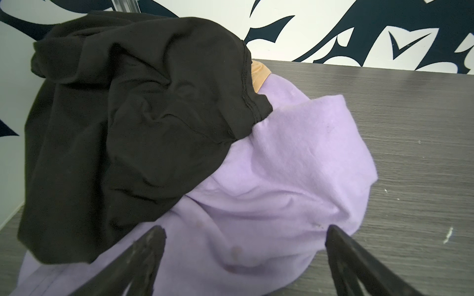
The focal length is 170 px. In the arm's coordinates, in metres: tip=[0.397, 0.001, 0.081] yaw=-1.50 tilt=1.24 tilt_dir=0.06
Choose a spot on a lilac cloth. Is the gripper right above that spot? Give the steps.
Lilac cloth: pixel (246, 227)
Going straight down, the gripper lands at: (239, 263)
Error right in the picture ≈ 0.006 m
Error up in the picture ≈ 0.025 m
Picture right, in the arm's axes = (cos(yaw), sin(yaw)) = (cos(-1.50), sin(-1.50)) = (0.071, -0.997)
Picture up, in the arm's axes = (-sin(yaw), cos(yaw)) = (0.997, 0.071)
Move = error right · picture right + error up · picture up = 0.006 · (0.071, -0.997) + 0.025 · (0.997, 0.071) = (0.025, -0.004) m
New position = tip + move = (0.397, 0.001) + (0.025, -0.004) = (0.422, -0.003) m
Distance to move = √(0.025² + (-0.004)²) = 0.025 m
Lined up (within 0.02 m)? 0.025 ≥ 0.02, so no
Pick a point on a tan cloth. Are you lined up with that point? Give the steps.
Tan cloth: pixel (260, 72)
Going straight down, the gripper lands at: (239, 263)
Error right in the picture ≈ 0.031 m
Error up in the picture ≈ 0.216 m
Picture right, in the arm's axes = (cos(yaw), sin(yaw)) = (cos(-1.50), sin(-1.50)) = (0.071, -0.997)
Picture up, in the arm's axes = (-sin(yaw), cos(yaw)) = (0.997, 0.071)
Move = error right · picture right + error up · picture up = 0.031 · (0.071, -0.997) + 0.216 · (0.997, 0.071) = (0.218, -0.016) m
New position = tip + move = (0.397, 0.001) + (0.218, -0.016) = (0.615, -0.015) m
Distance to move = √(0.218² + (-0.016)²) = 0.219 m
Lined up (within 0.02 m)? 0.219 ≥ 0.02, so no
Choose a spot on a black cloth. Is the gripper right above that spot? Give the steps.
Black cloth: pixel (145, 104)
Going straight down, the gripper lands at: (239, 263)
Error right in the picture ≈ -0.101 m
Error up in the picture ≈ 0.121 m
Picture right, in the arm's axes = (cos(yaw), sin(yaw)) = (cos(-1.50), sin(-1.50)) = (0.071, -0.997)
Picture up, in the arm's axes = (-sin(yaw), cos(yaw)) = (0.997, 0.071)
Move = error right · picture right + error up · picture up = -0.101 · (0.071, -0.997) + 0.121 · (0.997, 0.071) = (0.113, 0.109) m
New position = tip + move = (0.397, 0.001) + (0.113, 0.109) = (0.510, 0.110) m
Distance to move = √(0.113² + 0.109²) = 0.157 m
Lined up (within 0.02 m)? 0.157 ≥ 0.02, so no
